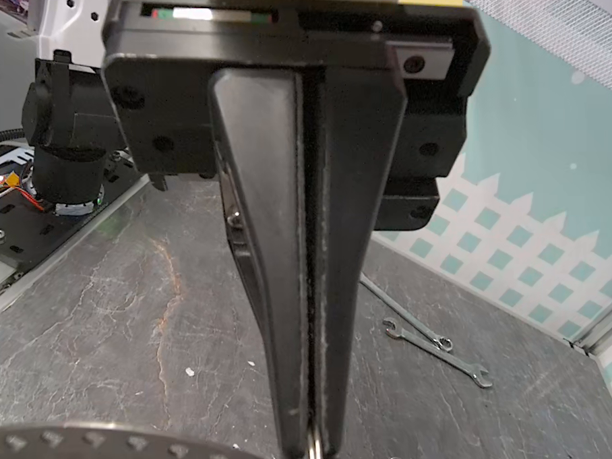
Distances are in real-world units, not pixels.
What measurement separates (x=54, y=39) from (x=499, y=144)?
571 mm

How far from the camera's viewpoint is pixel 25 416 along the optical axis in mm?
317

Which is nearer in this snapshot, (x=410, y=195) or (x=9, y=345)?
(x=410, y=195)

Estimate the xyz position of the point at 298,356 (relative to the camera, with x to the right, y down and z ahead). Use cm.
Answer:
(-0.1, 2.4, 9.2)

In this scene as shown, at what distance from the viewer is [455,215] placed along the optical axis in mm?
730

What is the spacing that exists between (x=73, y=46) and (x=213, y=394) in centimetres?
29.0

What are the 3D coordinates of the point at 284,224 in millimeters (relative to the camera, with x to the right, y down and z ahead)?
(-5, -1, 98)

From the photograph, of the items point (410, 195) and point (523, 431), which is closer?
point (410, 195)

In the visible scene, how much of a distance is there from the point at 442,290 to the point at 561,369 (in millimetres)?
198

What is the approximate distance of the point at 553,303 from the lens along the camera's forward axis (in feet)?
2.52

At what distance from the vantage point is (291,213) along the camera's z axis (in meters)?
0.10

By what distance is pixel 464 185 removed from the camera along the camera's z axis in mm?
704

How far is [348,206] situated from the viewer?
0.332 ft

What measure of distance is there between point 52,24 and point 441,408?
49.8cm

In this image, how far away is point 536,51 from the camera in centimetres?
60.6

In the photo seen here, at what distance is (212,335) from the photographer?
434 millimetres

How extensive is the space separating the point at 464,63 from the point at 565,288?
29.46 inches

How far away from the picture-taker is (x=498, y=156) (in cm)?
67.4

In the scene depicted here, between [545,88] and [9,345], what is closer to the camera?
[9,345]

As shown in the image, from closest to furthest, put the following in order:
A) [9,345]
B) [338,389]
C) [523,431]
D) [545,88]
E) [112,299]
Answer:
[338,389]
[9,345]
[112,299]
[523,431]
[545,88]

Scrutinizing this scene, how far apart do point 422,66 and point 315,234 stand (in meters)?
0.06

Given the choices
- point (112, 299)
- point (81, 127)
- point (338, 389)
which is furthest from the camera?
point (112, 299)

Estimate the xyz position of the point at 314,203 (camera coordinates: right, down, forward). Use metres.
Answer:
(0.002, -0.006, 0.105)
